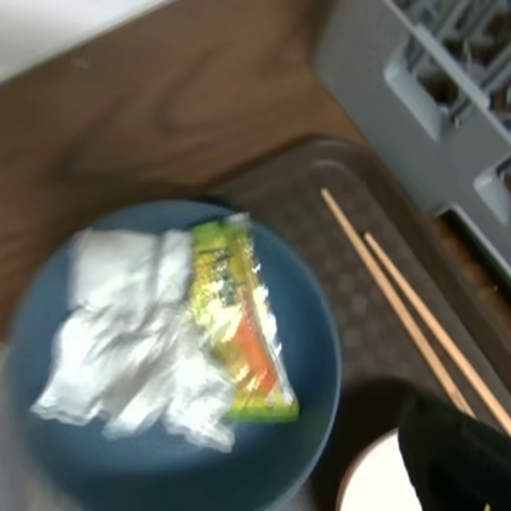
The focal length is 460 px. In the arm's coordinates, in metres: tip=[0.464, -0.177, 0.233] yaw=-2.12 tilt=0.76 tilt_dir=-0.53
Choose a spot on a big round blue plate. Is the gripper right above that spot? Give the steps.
Big round blue plate: at (145, 470)
Going straight down, the gripper lands at: (188, 405)
Offset right in the picture ≈ -0.028 m
Offset up in the picture ≈ -0.042 m
Picture right, in the arm's axes = (cos(yaw), sin(yaw)) = (cos(-2.12), sin(-2.12)) = (-0.522, -0.853)
Picture up, in the arm's axes = (-sin(yaw), cos(yaw)) = (0.853, -0.522)
Move = offset right × picture right + offset up × picture up = -0.028 × (-0.522, -0.853) + (-0.042) × (0.853, -0.522) = (-0.021, 0.046) m
Target = tip + move = (0.464, -0.177) + (-0.021, 0.046) = (0.443, -0.131) m
Length of the move = √((-0.021)² + 0.046²) = 0.051 m
Lined up (within 0.02 m)? 0.051 ≥ 0.02, so no
